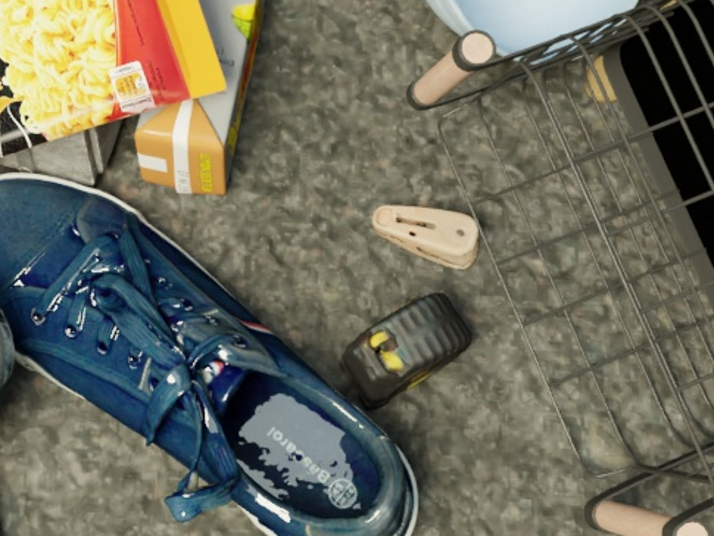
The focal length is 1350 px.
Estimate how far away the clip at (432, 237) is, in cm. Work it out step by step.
Edges: (371, 223), (479, 243)
True size ≈ 6.0 cm
Size in the image = √((479 - 371)² + (243 - 223)²) = 110 px
Distance = focal length · true size / size in the image = 1350 · 6.0 / 110 = 73.6 cm
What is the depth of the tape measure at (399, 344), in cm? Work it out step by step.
Edges: (350, 384), (461, 314)
True size ≈ 6.7 cm
Size in the image = √((461 - 350)² + (384 - 314)²) = 131 px
Distance = focal length · true size / size in the image = 1350 · 6.7 / 131 = 69.0 cm
